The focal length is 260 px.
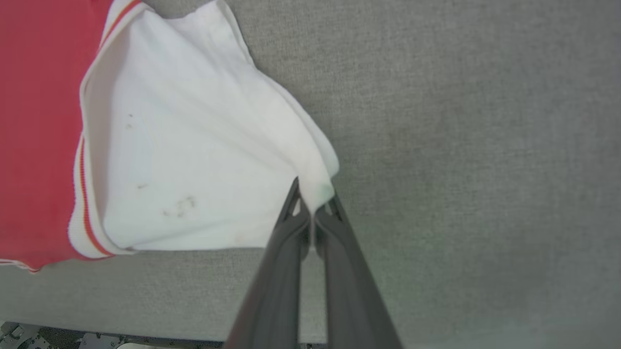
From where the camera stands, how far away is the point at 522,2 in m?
0.126

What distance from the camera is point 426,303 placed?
0.473 feet

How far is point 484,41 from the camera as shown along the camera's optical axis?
0.128 metres

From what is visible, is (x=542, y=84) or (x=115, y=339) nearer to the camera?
(x=542, y=84)

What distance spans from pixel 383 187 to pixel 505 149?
65 mm

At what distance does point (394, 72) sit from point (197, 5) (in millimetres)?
116

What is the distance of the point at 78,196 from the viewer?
146mm

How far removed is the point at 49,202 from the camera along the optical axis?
153 mm

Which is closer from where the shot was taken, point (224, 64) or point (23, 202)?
point (224, 64)

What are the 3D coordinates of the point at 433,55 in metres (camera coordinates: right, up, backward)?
(0.064, 0.062, -0.131)

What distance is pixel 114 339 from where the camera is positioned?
171mm

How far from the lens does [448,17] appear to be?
0.425ft

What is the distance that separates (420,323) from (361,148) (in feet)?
0.346

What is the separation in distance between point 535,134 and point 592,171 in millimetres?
36

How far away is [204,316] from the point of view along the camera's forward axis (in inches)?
6.31

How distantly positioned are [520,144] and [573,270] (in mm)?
75

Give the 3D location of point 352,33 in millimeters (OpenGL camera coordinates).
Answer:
(22, 75, -134)

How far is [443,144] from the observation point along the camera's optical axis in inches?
5.27

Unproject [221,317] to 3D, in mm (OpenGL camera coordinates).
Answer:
(-55, -88, -160)

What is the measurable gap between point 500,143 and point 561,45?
0.059m
